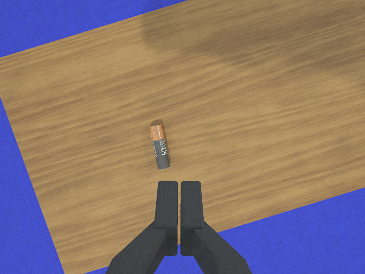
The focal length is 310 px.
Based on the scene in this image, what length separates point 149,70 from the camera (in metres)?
0.356

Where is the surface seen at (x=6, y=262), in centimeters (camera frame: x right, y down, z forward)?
(-21.1, 15.0, 37.4)

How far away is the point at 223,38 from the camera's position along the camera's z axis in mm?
355

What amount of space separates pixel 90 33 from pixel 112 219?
0.709ft

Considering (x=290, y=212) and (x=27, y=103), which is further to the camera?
(x=290, y=212)

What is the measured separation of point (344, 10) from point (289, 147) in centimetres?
16.7

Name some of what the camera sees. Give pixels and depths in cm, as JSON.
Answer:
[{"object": "battery", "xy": [159, 146], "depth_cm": 35.1}]

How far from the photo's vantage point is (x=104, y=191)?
368 millimetres

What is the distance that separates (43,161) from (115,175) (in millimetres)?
84

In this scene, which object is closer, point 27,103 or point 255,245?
point 27,103

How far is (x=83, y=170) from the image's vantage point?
0.365 m

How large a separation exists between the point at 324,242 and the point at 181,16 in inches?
12.56

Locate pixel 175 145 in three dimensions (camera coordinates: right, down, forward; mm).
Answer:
(-8, 10, 366)

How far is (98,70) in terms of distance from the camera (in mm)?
354

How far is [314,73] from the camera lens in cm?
36.2

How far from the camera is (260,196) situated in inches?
14.76

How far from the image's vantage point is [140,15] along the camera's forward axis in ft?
1.148
